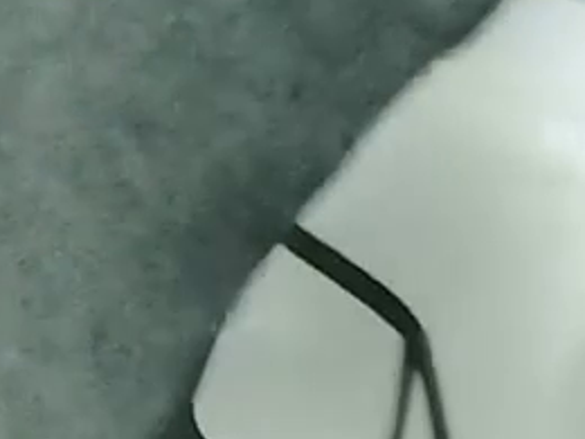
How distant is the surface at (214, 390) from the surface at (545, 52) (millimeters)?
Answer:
~89 millimeters
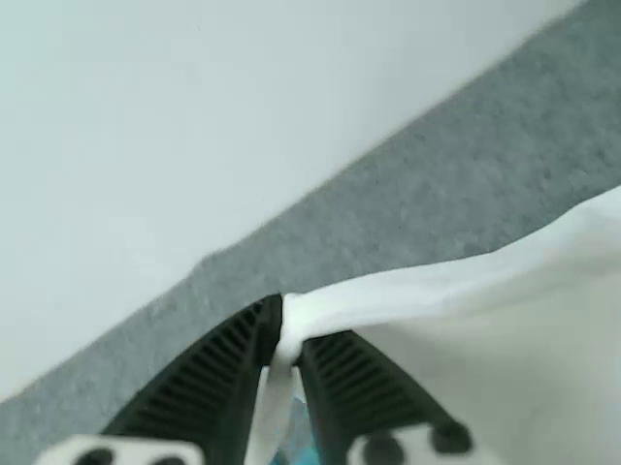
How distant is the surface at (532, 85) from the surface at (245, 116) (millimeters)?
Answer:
~270 millimeters
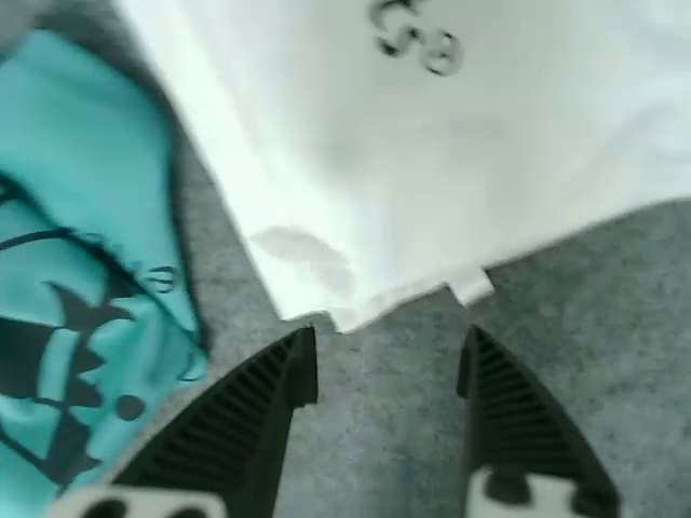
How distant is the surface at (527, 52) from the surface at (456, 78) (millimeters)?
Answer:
~24 millimeters
